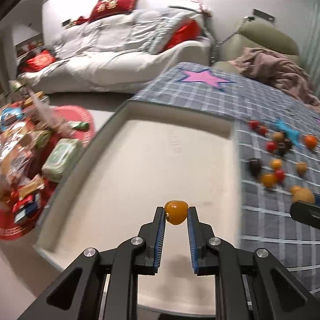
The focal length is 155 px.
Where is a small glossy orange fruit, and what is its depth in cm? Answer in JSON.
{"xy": [176, 212], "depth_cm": 11.6}
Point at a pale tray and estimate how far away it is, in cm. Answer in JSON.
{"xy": [178, 114], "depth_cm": 27.4}
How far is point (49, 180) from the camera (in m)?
0.366
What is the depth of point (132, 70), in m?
0.934
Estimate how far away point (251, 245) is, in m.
0.162
